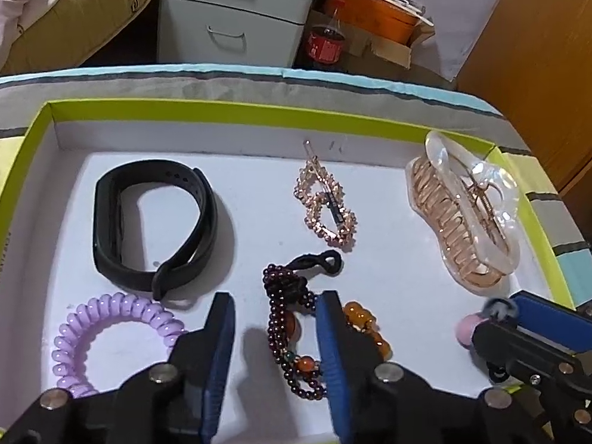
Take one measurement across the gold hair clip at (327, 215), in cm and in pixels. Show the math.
True span ≈ 4.9 cm
Edge pixels: (304, 164), (343, 248)
Span in the image = √((343 - 304)² + (248 - 164)²) = 93 px
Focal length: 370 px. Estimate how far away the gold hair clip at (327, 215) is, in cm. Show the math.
Depth = focal length · true span / span in the image = 370 · 4.9 / 93 = 19.5 cm
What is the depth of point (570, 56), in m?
0.575
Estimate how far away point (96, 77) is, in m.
0.213
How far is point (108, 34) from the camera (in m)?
0.680
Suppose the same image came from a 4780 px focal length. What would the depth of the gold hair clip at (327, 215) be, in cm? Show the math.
Depth = focal length · true span / span in the image = 4780 · 4.9 / 93 = 251.8 cm
